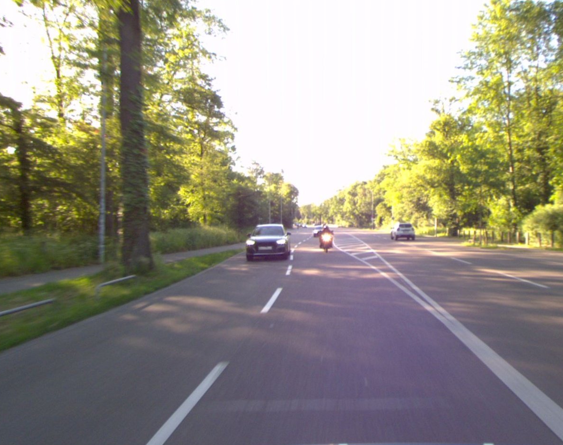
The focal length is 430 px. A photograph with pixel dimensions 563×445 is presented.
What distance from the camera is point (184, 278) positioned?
45.7 ft

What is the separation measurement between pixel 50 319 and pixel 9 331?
1258mm

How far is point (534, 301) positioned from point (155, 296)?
8923 mm

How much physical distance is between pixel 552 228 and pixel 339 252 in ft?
45.4

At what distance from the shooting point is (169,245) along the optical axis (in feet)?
80.2

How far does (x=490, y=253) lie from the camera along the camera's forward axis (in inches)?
820

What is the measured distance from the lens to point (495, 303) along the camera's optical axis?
8.26m

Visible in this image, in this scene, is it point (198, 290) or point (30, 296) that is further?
point (198, 290)

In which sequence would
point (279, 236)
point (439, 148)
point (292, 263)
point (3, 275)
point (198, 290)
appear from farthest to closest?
point (439, 148)
point (279, 236)
point (292, 263)
point (3, 275)
point (198, 290)

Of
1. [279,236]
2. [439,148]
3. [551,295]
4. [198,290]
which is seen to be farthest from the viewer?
[439,148]

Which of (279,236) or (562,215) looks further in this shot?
(562,215)

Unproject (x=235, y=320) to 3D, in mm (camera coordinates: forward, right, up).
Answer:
(8074, -763, -1798)

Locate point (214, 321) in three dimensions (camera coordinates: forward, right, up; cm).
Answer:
(804, -114, -180)

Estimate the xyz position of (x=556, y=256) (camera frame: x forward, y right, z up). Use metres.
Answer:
(18.64, 13.08, -1.61)

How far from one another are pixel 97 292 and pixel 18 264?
486 cm

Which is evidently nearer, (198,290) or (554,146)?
(198,290)

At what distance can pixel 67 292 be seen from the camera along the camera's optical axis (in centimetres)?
1082

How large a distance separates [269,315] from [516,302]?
509 cm

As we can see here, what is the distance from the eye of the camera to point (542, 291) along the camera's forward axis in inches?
377

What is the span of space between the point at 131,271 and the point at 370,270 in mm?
7655

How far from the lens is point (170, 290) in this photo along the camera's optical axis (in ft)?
40.6

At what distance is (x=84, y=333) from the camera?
7866mm

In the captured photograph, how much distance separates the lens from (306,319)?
25.4 feet
